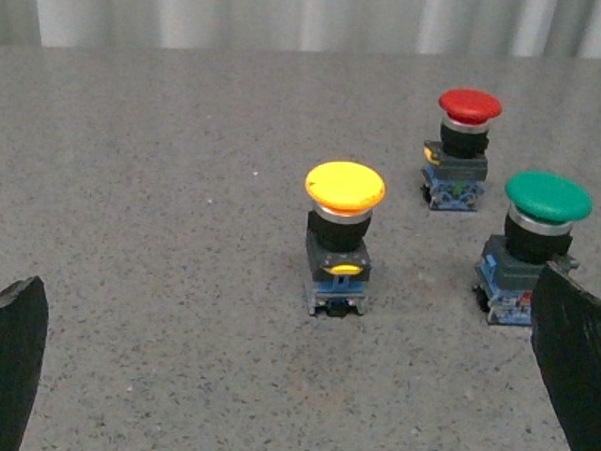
With x increasing toward the image's left edge, which of the green button seen at x=547, y=196 or the yellow cap seen at x=345, y=187 has the smaller x?
Answer: the green button
If this photo were rotated 90 degrees clockwise, would the red button seen at x=469, y=106 be below or above the yellow cap seen at x=345, y=187?
Answer: below
Reading the photo as a north-up map, which of the red button seen at x=469, y=106 or the green button seen at x=547, y=196 would you reach first when walking in from its northern edge?
Answer: the red button
Should the operator aim the camera further left or right to frame the green button seen at x=547, y=196 in the middle?
Answer: right
